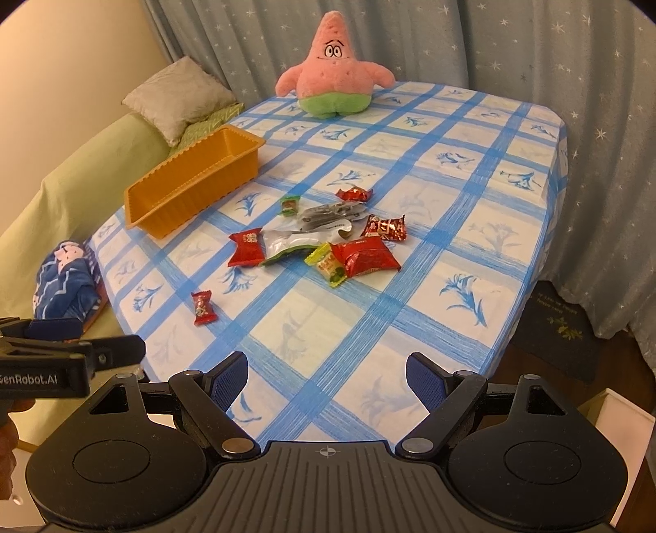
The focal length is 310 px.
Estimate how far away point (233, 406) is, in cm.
26.5
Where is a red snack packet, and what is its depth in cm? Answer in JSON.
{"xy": [249, 254], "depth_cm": 37.6}
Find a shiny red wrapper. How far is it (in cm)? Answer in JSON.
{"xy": [390, 228], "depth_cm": 34.4}
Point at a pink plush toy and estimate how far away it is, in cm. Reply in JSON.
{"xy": [331, 84], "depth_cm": 52.2}
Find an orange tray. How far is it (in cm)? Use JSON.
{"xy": [146, 202], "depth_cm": 56.4}
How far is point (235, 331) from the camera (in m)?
0.322
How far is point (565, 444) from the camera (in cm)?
4.6
